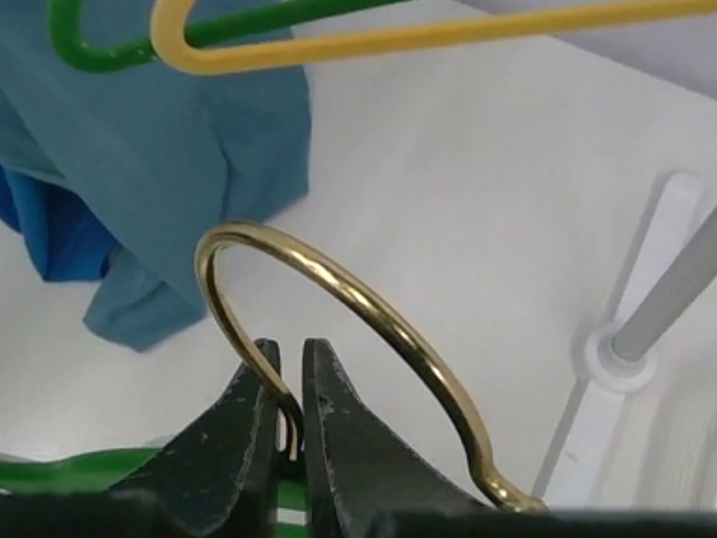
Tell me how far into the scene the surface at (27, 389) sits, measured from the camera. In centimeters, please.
Maybe 57 cm.
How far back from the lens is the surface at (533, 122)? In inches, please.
It's 27 in away.
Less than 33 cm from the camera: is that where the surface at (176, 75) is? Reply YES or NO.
NO.
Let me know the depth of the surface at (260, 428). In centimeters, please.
Close to 9 cm.
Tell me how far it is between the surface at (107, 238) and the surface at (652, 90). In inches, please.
My estimate is 21 in.
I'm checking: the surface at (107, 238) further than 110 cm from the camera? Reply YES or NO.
NO.
